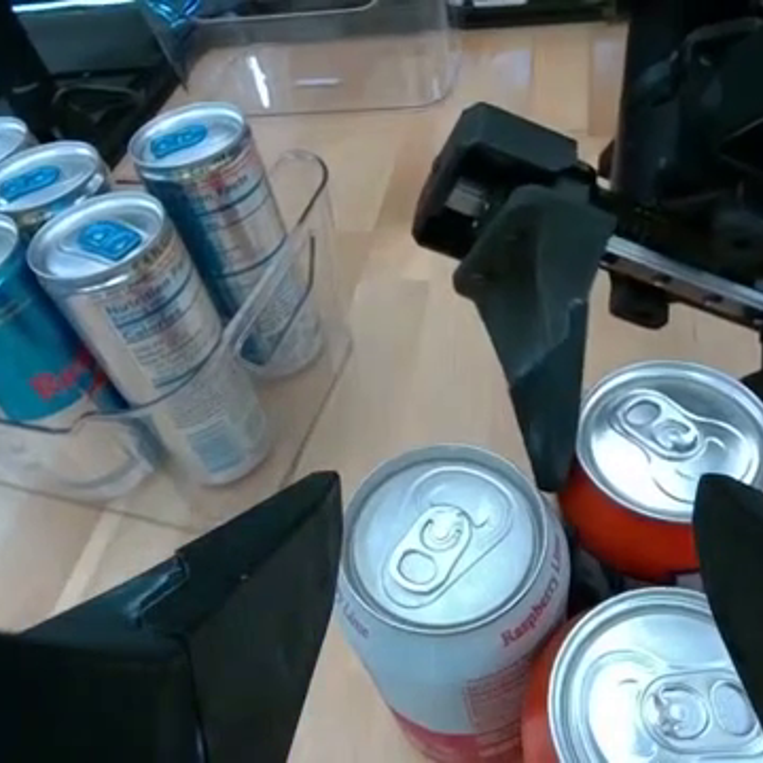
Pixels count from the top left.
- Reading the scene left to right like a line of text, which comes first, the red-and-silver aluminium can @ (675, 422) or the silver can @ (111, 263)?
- The silver can
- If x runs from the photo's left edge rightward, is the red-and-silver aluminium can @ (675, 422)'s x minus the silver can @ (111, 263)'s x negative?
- No
